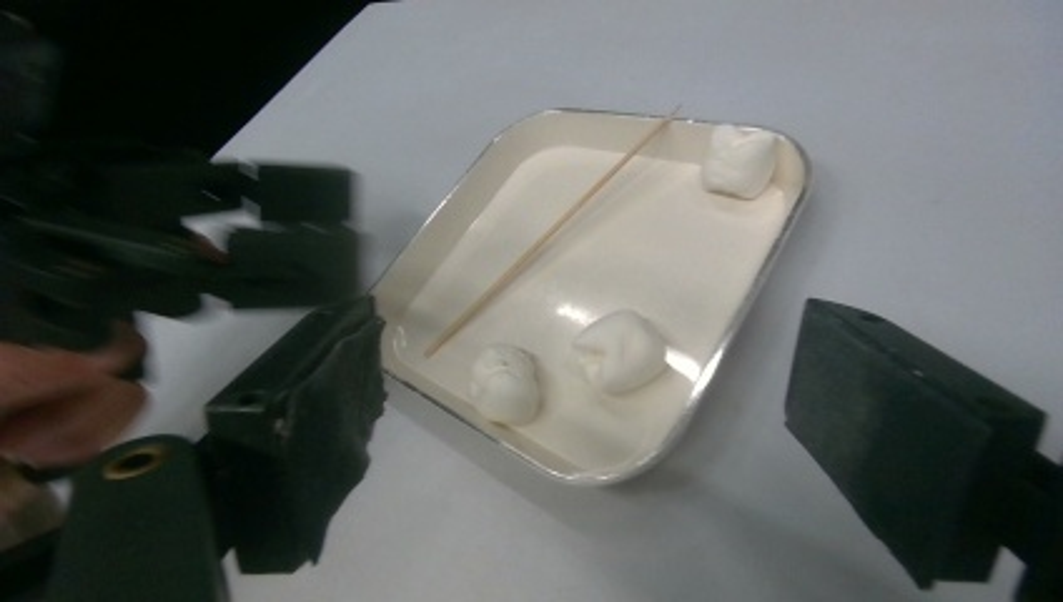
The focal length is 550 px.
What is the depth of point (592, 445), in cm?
17.9
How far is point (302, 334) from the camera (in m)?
0.084
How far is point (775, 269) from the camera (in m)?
0.192
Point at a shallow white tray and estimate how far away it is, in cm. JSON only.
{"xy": [665, 249], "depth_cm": 21.4}
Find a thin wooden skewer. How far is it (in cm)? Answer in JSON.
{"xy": [525, 257], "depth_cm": 24.2}
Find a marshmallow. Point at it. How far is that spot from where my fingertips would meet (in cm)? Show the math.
Where the fingertips would meet: at (573, 332), depth ≈ 11.2 cm
Marshmallow: at (740, 161), depth ≈ 20.7 cm
Ahead = object depth - fingertip depth = 20.7 - 11.2 = 9.5 cm
Right of the fingertips ≈ 7.1 cm
Down from the fingertips ≈ -5.9 cm
Distance = √(ahead² + right² + down²) = √(9.5² + 7.1² + (-5.9)²) = 13.2 cm
